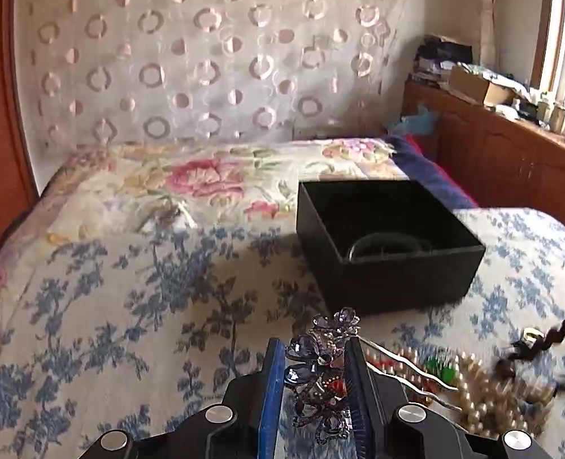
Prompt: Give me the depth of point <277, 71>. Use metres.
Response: About 1.93 m.

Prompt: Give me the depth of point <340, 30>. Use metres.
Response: About 1.84 m.

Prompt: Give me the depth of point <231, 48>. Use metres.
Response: About 1.80 m.

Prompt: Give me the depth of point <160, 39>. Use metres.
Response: About 1.67 m.

